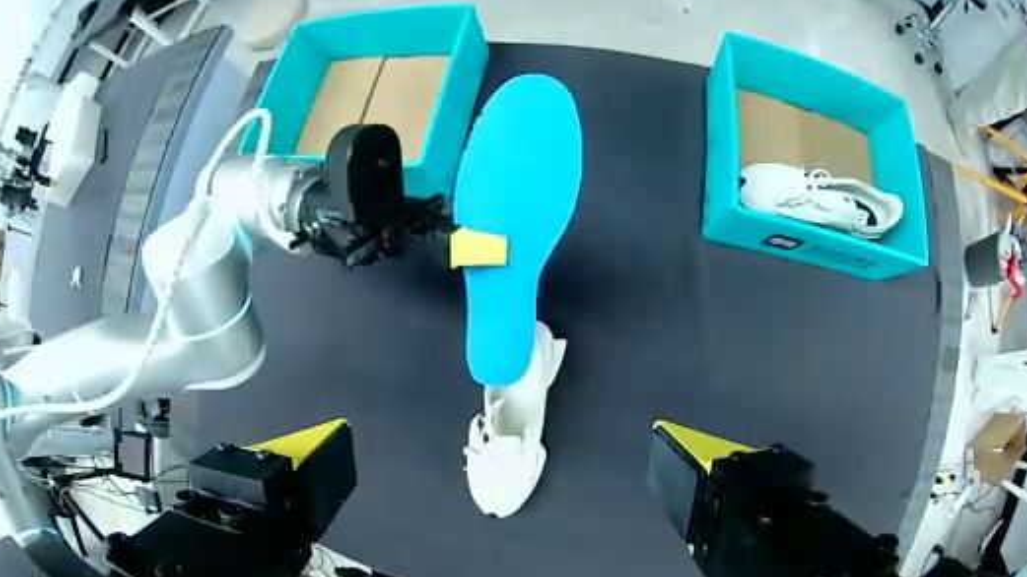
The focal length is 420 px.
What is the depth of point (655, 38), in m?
1.504
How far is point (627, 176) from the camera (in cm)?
60.7
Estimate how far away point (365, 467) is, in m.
0.607
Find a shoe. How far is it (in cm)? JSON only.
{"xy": [505, 453], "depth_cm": 47.9}
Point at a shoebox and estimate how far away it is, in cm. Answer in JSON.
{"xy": [781, 107], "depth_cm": 57.2}
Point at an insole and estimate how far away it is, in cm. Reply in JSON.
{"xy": [519, 176], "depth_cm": 27.2}
